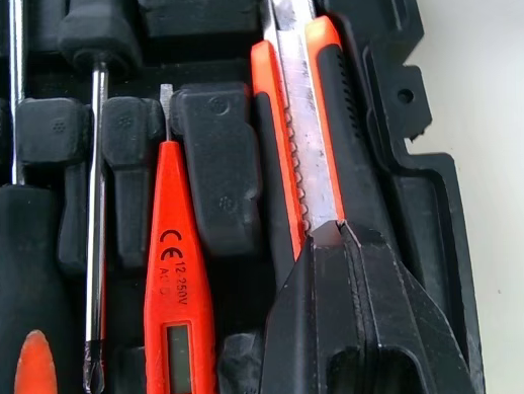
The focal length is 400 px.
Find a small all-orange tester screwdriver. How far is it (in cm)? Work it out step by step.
Position in the image: (176, 304)
Endpoints: (144, 289), (209, 286)
Size in pixels = √((209 − 144)² + (289 − 286)²) = 65 px
Real size ≈ 1.6 cm
Depth = focal length × real size ÷ size in pixels = 400 × 1.6 ÷ 65 = 9.8 cm
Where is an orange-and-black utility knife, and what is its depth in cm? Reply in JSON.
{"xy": [303, 141], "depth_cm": 11.8}
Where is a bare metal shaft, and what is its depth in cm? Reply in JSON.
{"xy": [95, 263], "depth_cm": 10.4}
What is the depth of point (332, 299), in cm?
6.7
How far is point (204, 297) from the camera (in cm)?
10.4
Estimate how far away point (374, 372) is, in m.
0.06
